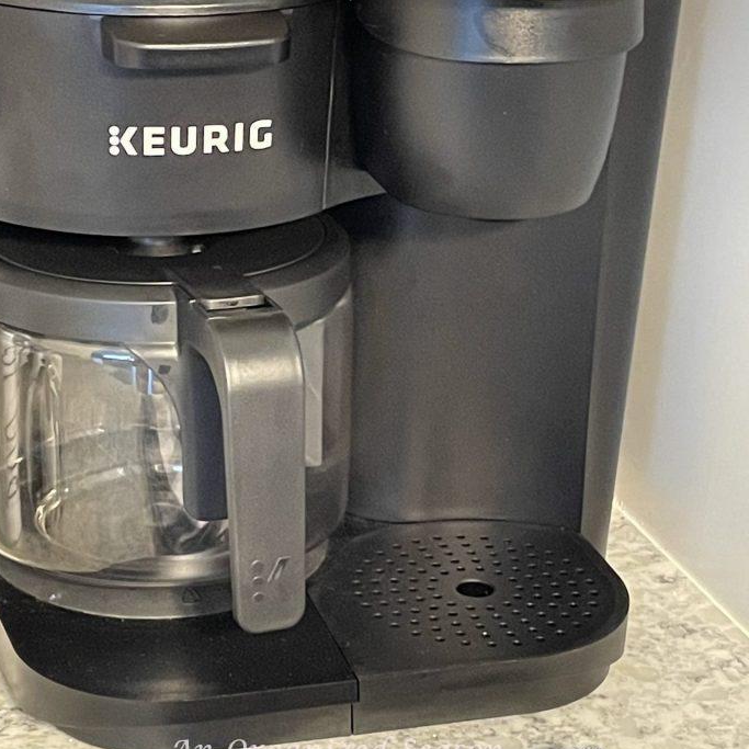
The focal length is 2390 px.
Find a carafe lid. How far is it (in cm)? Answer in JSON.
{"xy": [142, 279], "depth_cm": 93.5}
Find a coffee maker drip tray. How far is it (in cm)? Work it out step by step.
Location: (342, 646)
Opposite edges: (10, 678), (625, 610)
Apparent size = √((625 − 10)² + (678 − 610)²) = 619 px
Physical size ≈ 25.3 cm
Depth = focal length × physical size ÷ apparent size = 2390 × 25.3 ÷ 619 = 97.7 cm
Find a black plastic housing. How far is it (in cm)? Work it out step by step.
Location: (487, 97)
Opposite edges: (353, 92), (617, 99)
Apparent size = √((617 − 353)² + (99 − 92)²) = 264 px
Physical size ≈ 9.7 cm
Depth = focal length × physical size ÷ apparent size = 2390 × 9.7 ÷ 264 = 87.8 cm
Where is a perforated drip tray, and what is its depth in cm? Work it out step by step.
Location: (469, 620)
Opposite edges: (326, 622), (624, 616)
Apparent size = √((624 − 326)² + (622 − 616)²) = 298 px
Physical size ≈ 12.5 cm
Depth = focal length × physical size ÷ apparent size = 2390 × 12.5 ÷ 298 = 100.3 cm
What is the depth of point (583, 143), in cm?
89.2
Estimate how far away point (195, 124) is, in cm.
88.4
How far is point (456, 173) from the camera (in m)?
0.891
